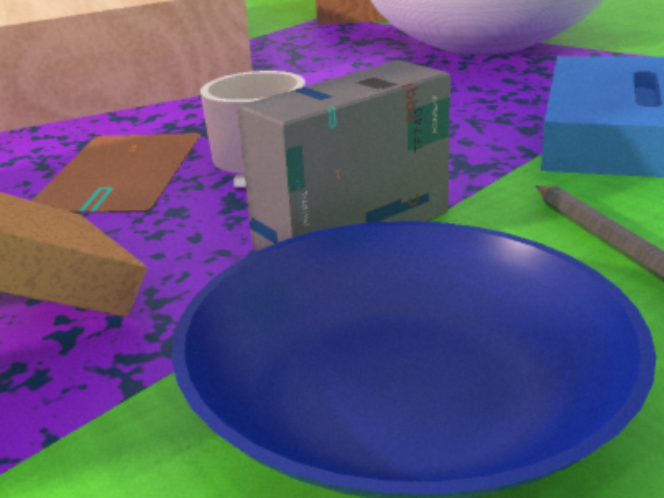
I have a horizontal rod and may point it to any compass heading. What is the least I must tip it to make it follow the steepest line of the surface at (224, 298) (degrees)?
56
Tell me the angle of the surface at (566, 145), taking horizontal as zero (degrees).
90
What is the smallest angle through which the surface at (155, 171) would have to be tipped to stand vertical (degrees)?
90
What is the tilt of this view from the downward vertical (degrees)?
62
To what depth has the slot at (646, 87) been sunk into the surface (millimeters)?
7
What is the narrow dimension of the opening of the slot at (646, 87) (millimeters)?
9
